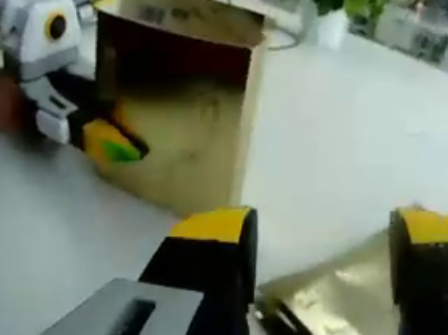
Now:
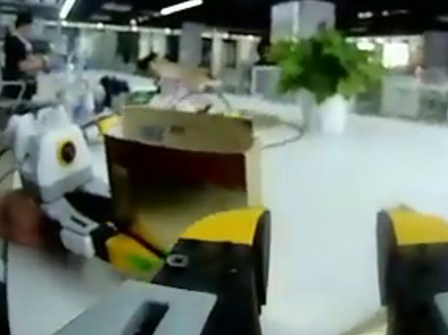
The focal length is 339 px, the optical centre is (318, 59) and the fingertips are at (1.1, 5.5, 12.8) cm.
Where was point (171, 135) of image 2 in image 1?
[172, 18]
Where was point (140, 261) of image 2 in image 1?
[116, 150]
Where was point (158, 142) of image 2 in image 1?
[156, 24]
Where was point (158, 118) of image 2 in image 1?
out of view
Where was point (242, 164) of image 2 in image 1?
[246, 60]
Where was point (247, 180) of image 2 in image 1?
[248, 78]
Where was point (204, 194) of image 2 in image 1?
[197, 87]
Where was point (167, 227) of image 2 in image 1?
[151, 116]
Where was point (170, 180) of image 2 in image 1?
[163, 68]
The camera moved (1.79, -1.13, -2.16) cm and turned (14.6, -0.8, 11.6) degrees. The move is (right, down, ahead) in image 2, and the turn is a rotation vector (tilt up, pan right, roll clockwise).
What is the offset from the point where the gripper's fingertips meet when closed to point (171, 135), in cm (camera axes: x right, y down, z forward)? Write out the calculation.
In image 1: (172, 18)
Lens distortion: too large to triangulate
Depth ≈ 24.9 cm
Right of the camera ≈ -11.9 cm
Down from the camera ≈ 6.1 cm
From the fingertips = (right, down, depth) - fingertips = (-11.9, 6.1, 24.9) - (1.1, 5.5, 12.8) = (-13.0, 0.6, 12.1) cm
Is that point where the fingertips would close? no
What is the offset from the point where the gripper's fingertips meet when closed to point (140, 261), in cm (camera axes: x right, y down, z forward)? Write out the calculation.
In image 1: (116, 150)
Lens distortion: too large to triangulate
Depth ≈ 21.3 cm
Right of the camera ≈ -14.7 cm
Down from the camera ≈ 16.7 cm
From the fingertips = (right, down, depth) - fingertips = (-14.7, 16.7, 21.3) - (1.1, 5.5, 12.8) = (-15.8, 11.2, 8.5) cm
Is that point where the fingertips would close? no
